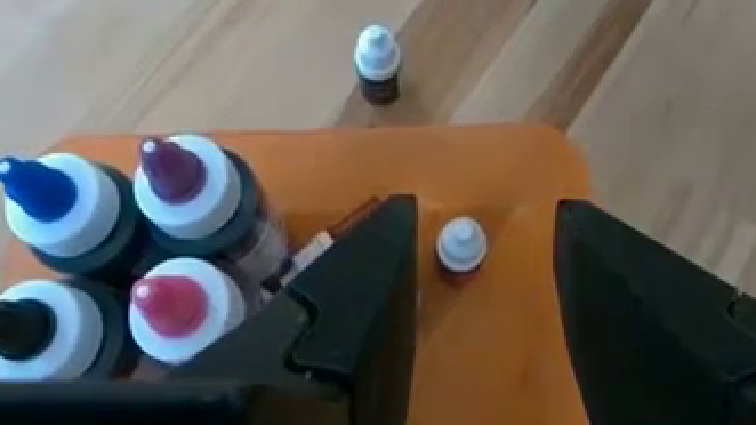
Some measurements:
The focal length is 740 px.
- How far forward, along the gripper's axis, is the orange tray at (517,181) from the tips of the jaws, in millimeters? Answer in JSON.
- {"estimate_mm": 188}
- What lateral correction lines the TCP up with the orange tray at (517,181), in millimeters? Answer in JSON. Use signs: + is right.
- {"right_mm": 26}
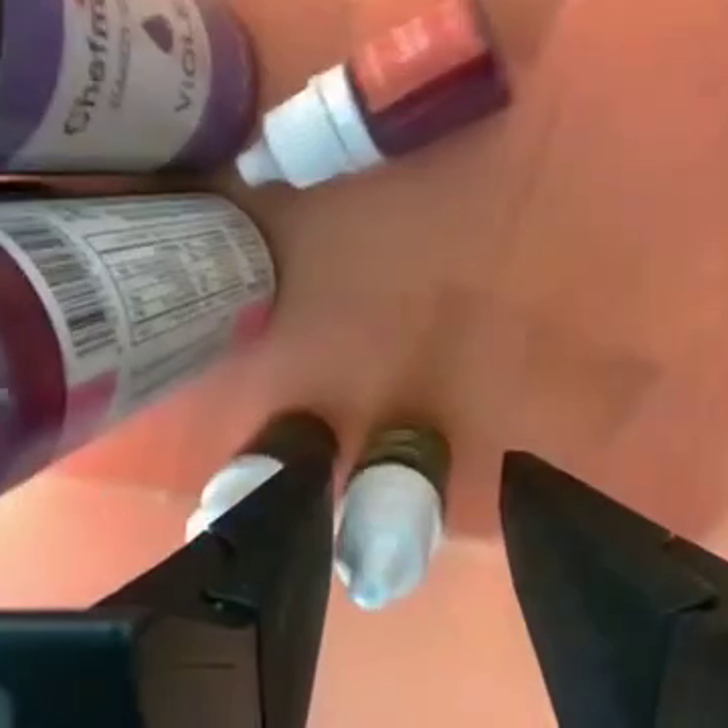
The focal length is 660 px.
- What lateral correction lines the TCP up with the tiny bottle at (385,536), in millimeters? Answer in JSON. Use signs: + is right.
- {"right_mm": -7}
